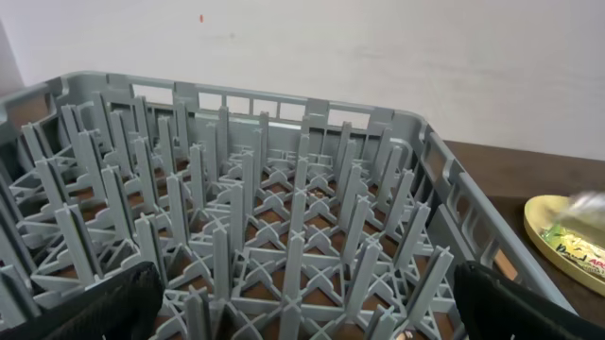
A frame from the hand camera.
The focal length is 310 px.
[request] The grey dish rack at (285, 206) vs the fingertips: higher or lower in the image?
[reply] higher
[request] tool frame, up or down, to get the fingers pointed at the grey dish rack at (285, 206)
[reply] down
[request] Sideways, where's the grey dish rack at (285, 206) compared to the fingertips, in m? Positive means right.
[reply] -0.024
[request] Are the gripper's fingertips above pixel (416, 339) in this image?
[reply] yes
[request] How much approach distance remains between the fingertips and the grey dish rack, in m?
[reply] 0.245
